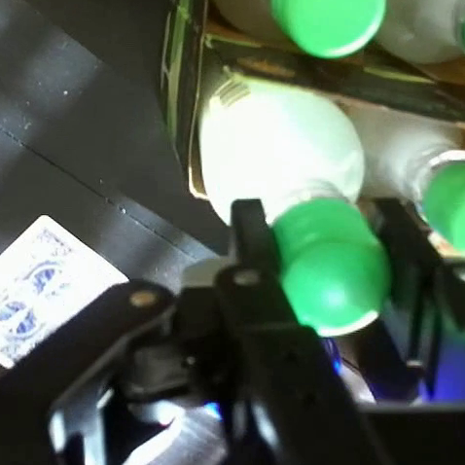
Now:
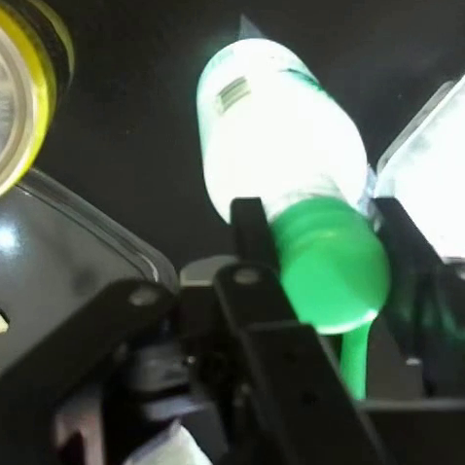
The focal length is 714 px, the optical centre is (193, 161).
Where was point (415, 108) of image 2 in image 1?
out of view
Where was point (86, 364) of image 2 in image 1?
on the gripper
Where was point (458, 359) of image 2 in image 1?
on the gripper
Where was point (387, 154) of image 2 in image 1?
out of view
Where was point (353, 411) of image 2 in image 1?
on the gripper
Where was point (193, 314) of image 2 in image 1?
on the gripper
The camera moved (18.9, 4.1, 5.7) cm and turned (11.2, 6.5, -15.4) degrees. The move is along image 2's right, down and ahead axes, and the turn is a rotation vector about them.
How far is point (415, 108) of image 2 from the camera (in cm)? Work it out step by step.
In image 1: out of view, so can't triangulate
Depth ≈ 33.2 cm
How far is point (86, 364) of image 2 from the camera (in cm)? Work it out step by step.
In image 1: it moves with the camera, so can't triangulate
Depth ≈ 10.2 cm
